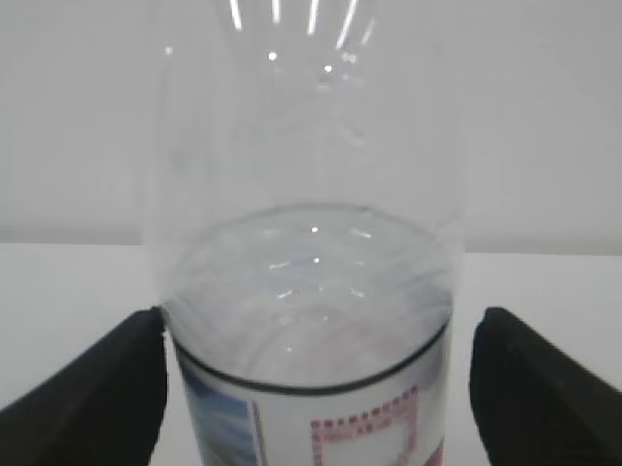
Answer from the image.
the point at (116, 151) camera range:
34 centimetres.
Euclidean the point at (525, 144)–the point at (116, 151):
24 centimetres.
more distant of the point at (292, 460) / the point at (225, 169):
The point at (225, 169).
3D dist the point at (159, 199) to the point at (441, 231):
18 centimetres.
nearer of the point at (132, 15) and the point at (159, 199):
The point at (132, 15).
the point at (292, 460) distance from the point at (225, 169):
25 centimetres.
